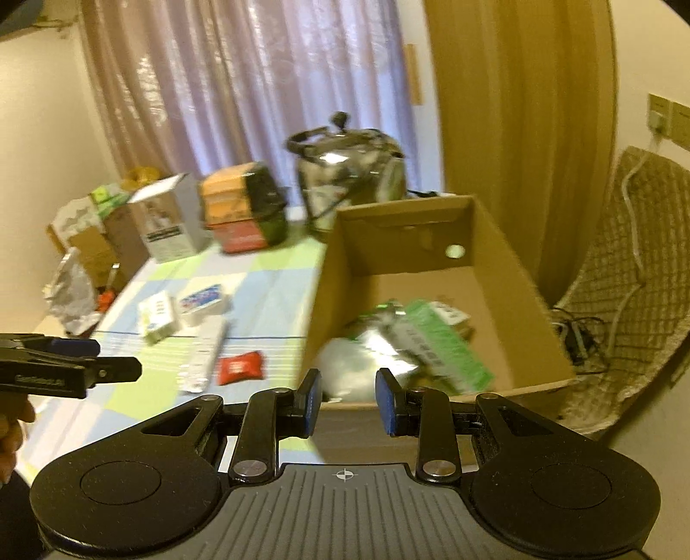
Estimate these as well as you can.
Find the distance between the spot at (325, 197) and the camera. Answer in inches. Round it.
23
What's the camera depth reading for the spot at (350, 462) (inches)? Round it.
11
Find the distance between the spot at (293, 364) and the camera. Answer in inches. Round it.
17
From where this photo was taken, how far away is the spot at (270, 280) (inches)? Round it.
23
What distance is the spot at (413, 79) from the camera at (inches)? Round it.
34
